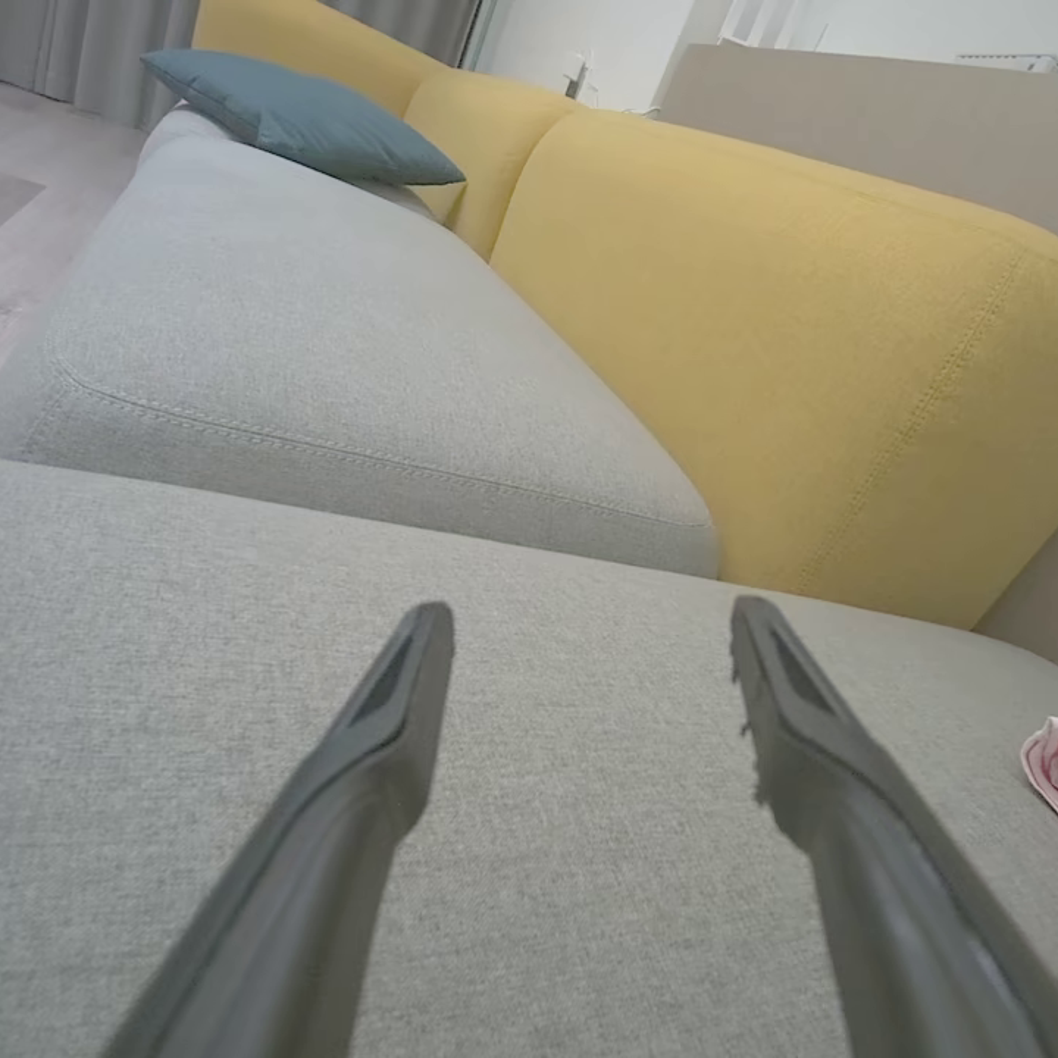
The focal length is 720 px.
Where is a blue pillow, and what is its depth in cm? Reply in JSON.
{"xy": [293, 119], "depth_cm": 128.5}
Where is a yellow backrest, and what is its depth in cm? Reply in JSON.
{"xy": [820, 338], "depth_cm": 66.6}
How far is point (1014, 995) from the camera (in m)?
0.053
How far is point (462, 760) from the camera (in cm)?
21.6
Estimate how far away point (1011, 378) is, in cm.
58.1
